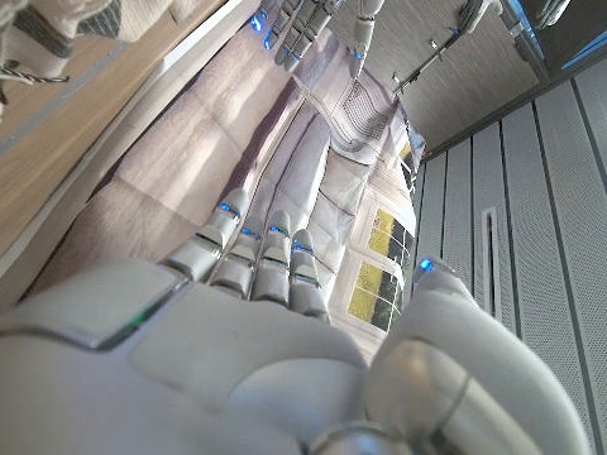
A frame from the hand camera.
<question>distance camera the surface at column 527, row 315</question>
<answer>118.0 centimetres</answer>
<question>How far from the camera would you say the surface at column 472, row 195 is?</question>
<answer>176.3 centimetres</answer>
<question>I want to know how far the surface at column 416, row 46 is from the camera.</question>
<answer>172.7 centimetres</answer>
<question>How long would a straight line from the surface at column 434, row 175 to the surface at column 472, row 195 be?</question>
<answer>45.1 centimetres</answer>
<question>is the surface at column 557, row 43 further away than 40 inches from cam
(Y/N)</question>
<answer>Y</answer>
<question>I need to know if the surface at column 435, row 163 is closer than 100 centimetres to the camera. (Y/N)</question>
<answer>N</answer>
